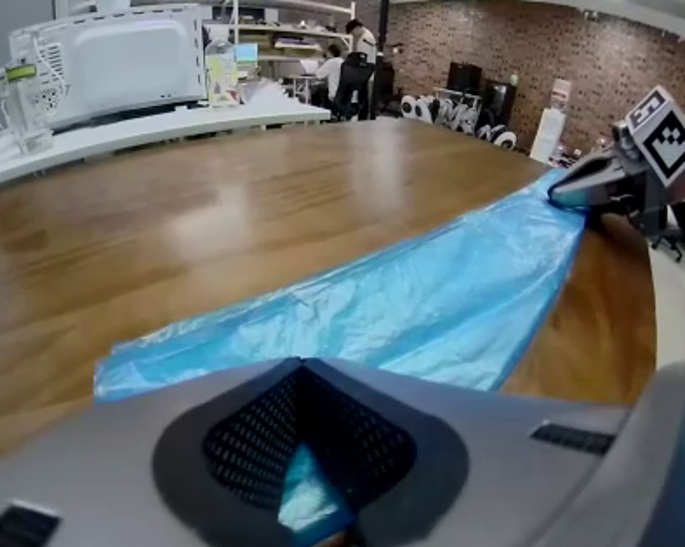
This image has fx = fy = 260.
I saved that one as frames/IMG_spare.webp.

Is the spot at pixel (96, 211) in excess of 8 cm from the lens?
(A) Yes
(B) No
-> A
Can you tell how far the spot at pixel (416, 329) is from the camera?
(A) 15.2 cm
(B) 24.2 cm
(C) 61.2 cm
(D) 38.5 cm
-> A
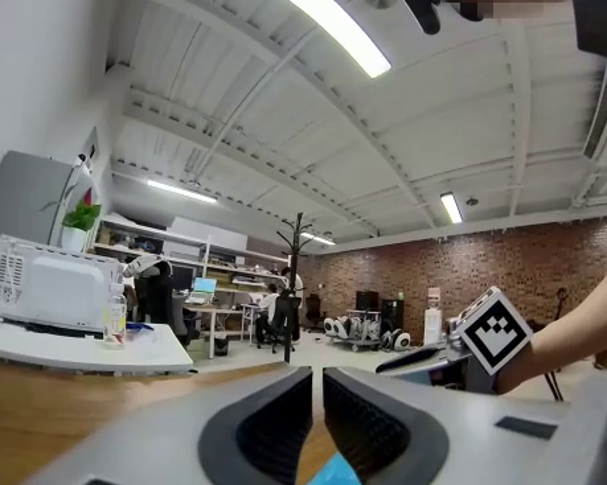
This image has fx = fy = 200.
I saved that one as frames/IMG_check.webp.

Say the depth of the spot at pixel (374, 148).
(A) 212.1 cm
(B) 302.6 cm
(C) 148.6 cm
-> A
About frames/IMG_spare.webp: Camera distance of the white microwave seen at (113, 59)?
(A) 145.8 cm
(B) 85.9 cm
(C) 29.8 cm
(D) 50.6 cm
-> C
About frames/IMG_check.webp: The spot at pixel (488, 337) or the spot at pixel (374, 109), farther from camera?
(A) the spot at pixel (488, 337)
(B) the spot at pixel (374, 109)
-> B
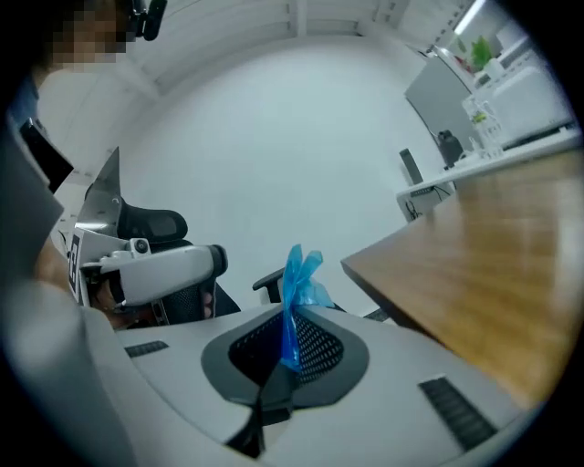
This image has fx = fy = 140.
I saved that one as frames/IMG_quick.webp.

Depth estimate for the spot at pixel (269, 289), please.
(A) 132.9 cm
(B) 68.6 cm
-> B
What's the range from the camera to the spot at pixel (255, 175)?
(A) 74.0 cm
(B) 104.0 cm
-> A
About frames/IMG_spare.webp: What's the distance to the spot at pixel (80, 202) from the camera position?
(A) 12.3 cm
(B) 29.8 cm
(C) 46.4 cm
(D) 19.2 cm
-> D
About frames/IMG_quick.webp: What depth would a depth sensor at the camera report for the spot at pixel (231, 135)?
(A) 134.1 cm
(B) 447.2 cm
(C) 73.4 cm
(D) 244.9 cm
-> C
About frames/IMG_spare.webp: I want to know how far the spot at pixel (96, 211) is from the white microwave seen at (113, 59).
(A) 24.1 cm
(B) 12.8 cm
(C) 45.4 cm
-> C
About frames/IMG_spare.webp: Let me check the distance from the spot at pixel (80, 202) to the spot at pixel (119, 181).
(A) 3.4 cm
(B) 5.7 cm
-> B
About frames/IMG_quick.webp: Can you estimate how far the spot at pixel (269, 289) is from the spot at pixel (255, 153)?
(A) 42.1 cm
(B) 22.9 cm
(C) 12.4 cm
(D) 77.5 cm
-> D
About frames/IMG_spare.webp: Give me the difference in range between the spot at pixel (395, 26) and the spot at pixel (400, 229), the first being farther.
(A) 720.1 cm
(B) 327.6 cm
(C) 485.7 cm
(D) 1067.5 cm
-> B
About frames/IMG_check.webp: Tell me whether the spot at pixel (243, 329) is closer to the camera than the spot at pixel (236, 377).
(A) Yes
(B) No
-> B
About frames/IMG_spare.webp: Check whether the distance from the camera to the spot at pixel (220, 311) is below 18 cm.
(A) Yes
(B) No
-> A
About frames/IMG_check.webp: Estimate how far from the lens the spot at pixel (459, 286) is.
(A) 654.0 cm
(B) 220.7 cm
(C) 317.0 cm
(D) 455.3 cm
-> C
